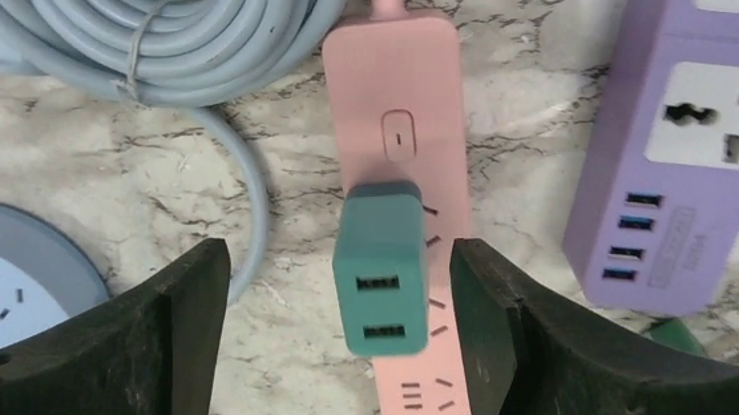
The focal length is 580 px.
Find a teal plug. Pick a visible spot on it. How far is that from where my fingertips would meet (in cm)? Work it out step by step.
Where the fingertips would meet: at (341, 250), depth: about 14.9 cm
Teal plug: at (382, 248), depth: about 16.5 cm
Ahead = object depth - fingertip depth = 16.5 - 14.9 = 1.6 cm
Right of the fingertips: about 1.1 cm
Down from the fingertips: about 0.1 cm
Total distance = sqrt(ahead^2 + right^2 + down^2) = sqrt(1.6^2 + 1.1^2 + 0.1^2) = 1.9 cm
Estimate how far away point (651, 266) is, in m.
0.208
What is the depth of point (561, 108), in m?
0.216
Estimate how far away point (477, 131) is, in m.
0.222
